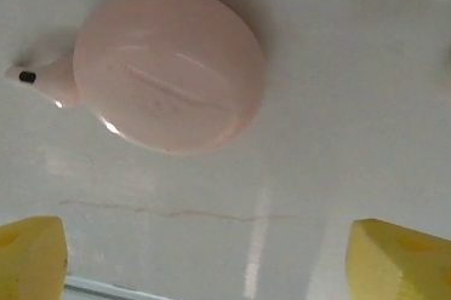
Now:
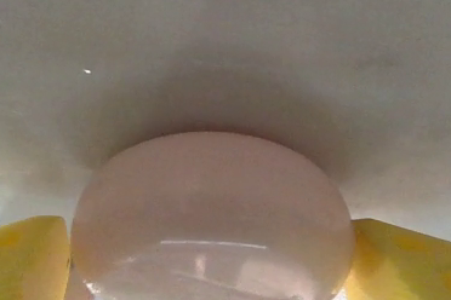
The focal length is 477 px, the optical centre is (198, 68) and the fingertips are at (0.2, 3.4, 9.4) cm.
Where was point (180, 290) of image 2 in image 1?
[133, 91]
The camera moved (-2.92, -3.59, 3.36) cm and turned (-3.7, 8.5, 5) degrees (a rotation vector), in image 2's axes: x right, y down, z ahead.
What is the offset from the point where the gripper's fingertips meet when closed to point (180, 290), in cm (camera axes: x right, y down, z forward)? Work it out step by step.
Same point in image 1: (133, 91)
Lens distortion: small
Without the rotation = (133, 91) rotated by (3.7, -8.5, -5) degrees = (60, 69)
Parallax in y = 69 − 290 = -221 px
Pixels from centre = 69 − 68 = 1 px
Depth = (focal length × move down − pixels from centre × move ahead) / parallax = (477 × (-3.59) − 1 × 3.36) / (-221) = (-1712.43 − 3.36) / (-221) = -1715.79 / (-221) = 7.8 cm
Right of the camera = (x − centre x) × depth / focal length = (180 − 198) × 7.8 / 477 = -0.3 cm
Down from the camera = (y − centre y) × depth / focal length = (290 − 68) × 7.8 / 477 = 3.6 cm
Offset = (right, down, depth) − fingertips = (-0.3, 3.6, 7.8) − (0.2, 3.4, 9.4) = (-0.5, 0.2, -1.6) cm
Would the fingertips close on that exact spot? yes
